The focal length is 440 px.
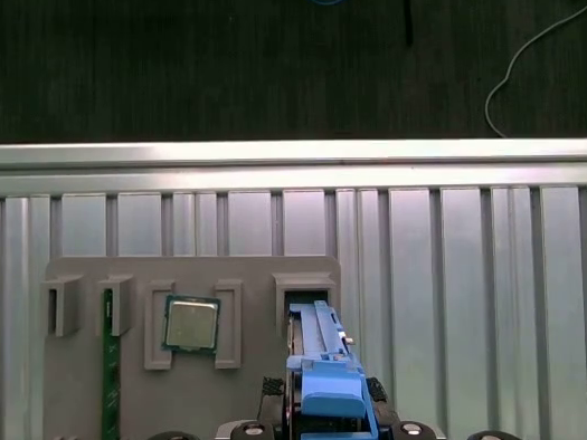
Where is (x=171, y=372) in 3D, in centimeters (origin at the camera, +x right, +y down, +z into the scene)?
(-8.5, 10.6, 31.0)

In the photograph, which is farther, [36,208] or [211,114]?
[211,114]

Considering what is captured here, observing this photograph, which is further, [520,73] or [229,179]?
[520,73]

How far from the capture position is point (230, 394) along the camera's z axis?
1.023 feet

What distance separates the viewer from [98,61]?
111.9cm

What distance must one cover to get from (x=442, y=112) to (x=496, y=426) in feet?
3.230

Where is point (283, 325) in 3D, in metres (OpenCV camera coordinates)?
(-0.007, 0.070, 0.295)

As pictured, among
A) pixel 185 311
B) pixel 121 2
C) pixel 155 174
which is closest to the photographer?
pixel 185 311

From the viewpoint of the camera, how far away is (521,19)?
1199 millimetres

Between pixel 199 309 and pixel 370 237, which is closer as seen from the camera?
pixel 199 309

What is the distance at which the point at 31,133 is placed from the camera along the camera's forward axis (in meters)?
1.109

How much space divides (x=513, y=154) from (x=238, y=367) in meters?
0.258

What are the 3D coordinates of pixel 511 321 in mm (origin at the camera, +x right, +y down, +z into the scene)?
(165, 77, 333)

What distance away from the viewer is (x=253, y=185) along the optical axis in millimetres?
324

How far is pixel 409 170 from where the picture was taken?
332 millimetres

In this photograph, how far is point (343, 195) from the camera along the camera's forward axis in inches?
12.92

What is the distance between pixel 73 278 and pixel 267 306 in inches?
5.33

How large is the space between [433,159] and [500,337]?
0.144 m

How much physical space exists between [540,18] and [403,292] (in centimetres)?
123.3

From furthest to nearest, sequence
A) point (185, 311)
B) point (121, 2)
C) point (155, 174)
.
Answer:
1. point (121, 2)
2. point (155, 174)
3. point (185, 311)

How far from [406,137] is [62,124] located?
0.888 meters

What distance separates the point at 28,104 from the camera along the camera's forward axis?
1110 millimetres

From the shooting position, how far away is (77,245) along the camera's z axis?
31.6cm
